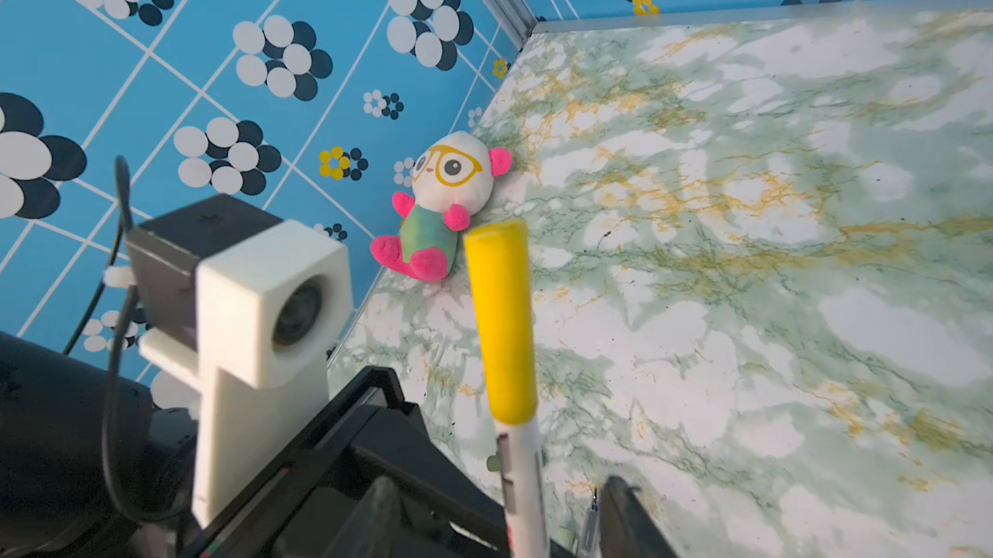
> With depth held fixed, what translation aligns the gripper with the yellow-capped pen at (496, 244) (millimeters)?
right 1mm; up 52mm
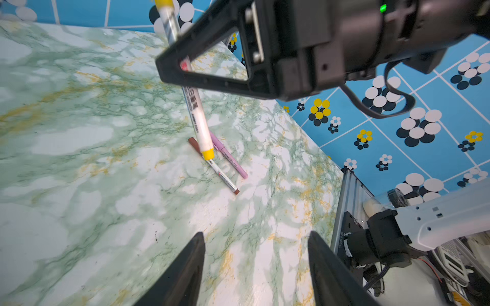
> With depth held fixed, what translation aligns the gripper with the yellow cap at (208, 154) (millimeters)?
left 35mm; up 20mm
